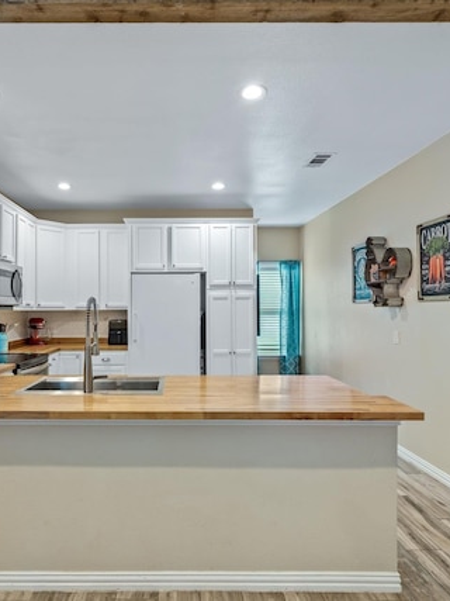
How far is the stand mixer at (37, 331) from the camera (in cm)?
520.7
